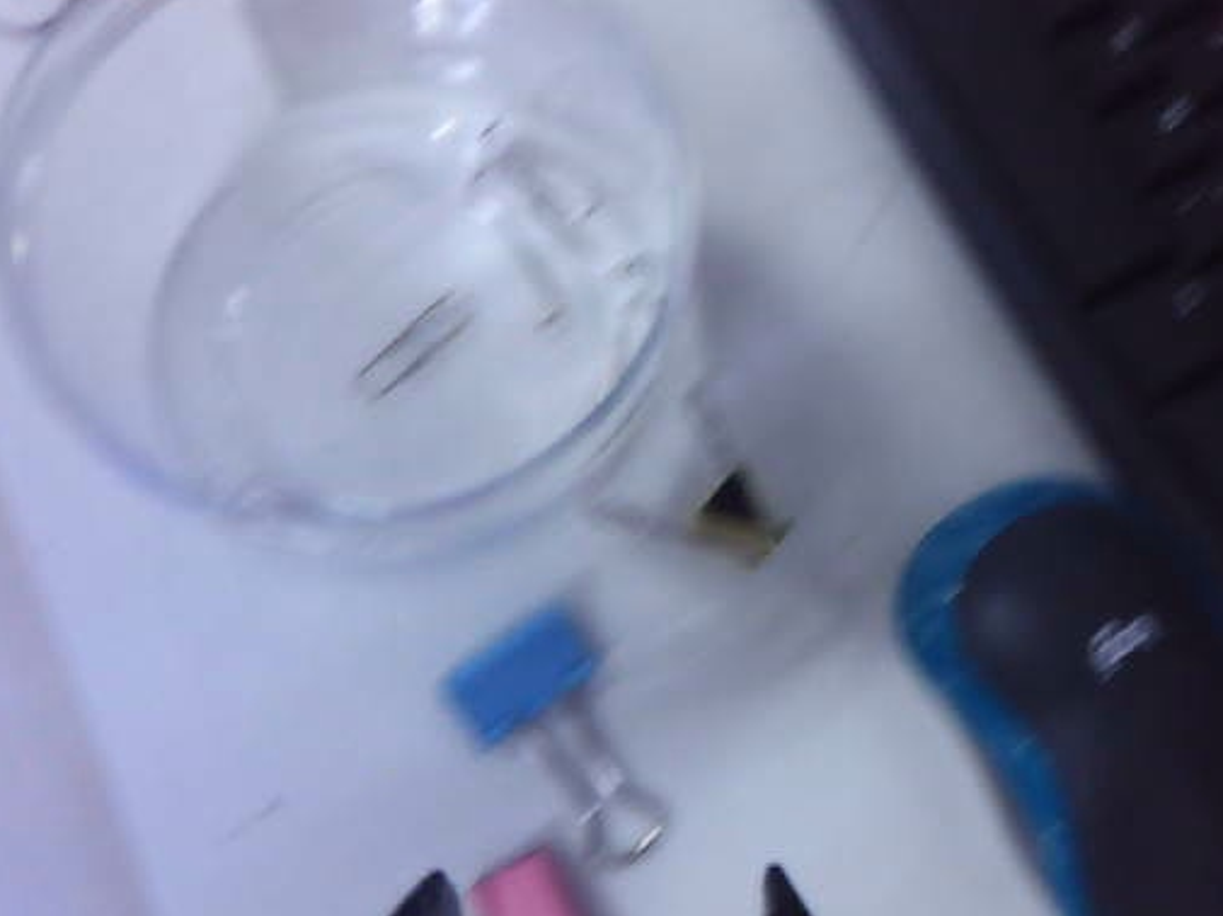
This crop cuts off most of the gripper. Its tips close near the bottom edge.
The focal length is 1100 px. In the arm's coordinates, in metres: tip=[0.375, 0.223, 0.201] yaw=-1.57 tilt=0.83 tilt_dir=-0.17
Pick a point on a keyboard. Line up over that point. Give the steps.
Keyboard: at (1183, 95)
Where the gripper would land: (562, 812)
Error right in the picture ~ 0.119 m
Error up in the picture ~ 0.147 m
Picture right, in the arm's axes = (cos(yaw), sin(yaw)) = (cos(-1.57), sin(-1.57)) = (0.001, -1.000)
Picture up, in the arm's axes = (-sin(yaw), cos(yaw)) = (1.000, 0.001)
Move = error right * picture right + error up * picture up = 0.119 * (0.001, -1.000) + 0.147 * (1.000, 0.001) = (0.147, -0.119) m
Target = tip + move = (0.375, 0.223) + (0.147, -0.119) = (0.522, 0.104) m
Distance to move = sqrt(0.147**2 + (-0.119)**2) = 0.189 m
Already lined up (within 0.02 m)? 0.189 >= 0.02, so no
